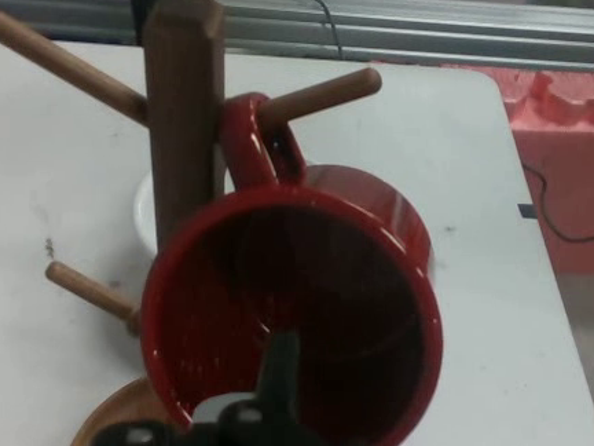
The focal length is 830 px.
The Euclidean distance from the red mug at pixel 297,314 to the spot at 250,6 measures 73 cm.
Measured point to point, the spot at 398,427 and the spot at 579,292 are 121 cm apart.
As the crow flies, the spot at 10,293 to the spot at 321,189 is 38 cm.
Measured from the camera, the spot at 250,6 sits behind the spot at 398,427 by 73 cm.
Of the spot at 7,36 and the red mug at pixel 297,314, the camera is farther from the red mug at pixel 297,314.
